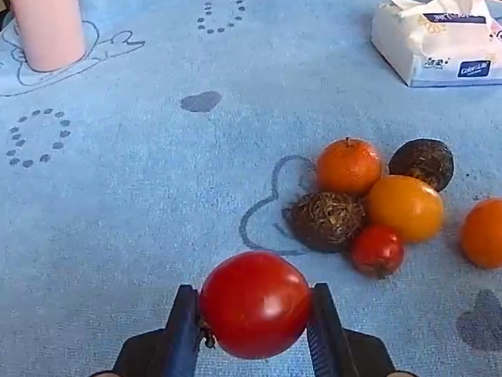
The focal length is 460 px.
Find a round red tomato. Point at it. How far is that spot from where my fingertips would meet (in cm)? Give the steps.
Where the fingertips would meet: pixel (252, 299), depth: about 13.1 cm
Round red tomato: pixel (255, 299), depth: about 10.7 cm
Ahead = object depth - fingertip depth = 10.7 - 13.1 = -2.4 cm
Right of the fingertips: about 0.1 cm
Down from the fingertips: about -0.6 cm
Total distance = sqrt(ahead^2 + right^2 + down^2) = sqrt((-2.4)^2 + 0.1^2 + (-0.6)^2) = 2.5 cm
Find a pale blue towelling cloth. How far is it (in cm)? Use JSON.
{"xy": [8, 222], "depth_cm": 24.2}
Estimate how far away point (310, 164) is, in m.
0.294
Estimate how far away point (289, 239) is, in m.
0.249
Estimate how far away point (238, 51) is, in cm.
41.1
